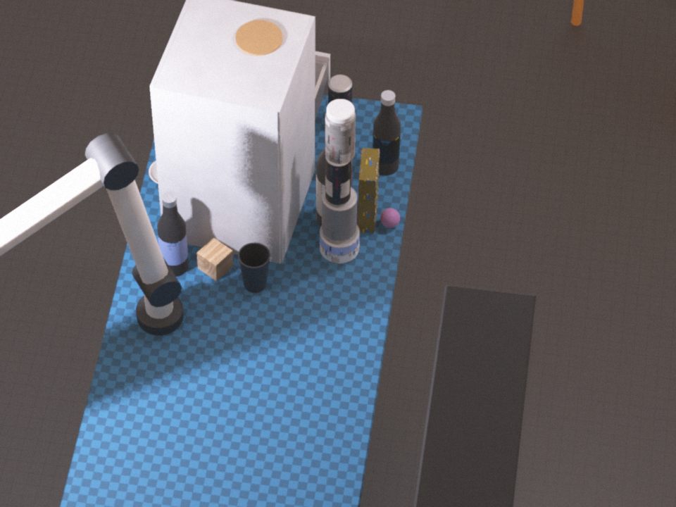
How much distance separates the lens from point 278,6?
634.4 centimetres

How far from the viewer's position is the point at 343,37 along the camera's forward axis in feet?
20.578

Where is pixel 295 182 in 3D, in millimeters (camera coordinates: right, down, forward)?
(-91, -150, 4789)

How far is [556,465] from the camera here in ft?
17.731

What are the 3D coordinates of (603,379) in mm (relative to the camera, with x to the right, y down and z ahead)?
(655, 310, 5563)

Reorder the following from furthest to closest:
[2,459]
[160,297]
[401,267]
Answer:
[401,267], [2,459], [160,297]

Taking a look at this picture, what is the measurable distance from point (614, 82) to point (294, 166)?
5.555 ft

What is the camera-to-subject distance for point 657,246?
582.4 centimetres

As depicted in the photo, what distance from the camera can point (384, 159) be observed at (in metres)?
4.945

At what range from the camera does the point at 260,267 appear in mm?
4704

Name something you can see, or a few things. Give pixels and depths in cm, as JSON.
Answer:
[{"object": "can", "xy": [339, 218], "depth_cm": 471.8}, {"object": "cup", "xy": [254, 266], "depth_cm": 478.9}]

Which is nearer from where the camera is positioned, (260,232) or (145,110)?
(260,232)

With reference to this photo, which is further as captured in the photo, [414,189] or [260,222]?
[414,189]

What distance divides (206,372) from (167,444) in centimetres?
19.2

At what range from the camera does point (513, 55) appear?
6.235m

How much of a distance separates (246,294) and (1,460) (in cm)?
96.2

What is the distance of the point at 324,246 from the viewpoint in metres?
4.795

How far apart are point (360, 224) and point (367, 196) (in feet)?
0.322
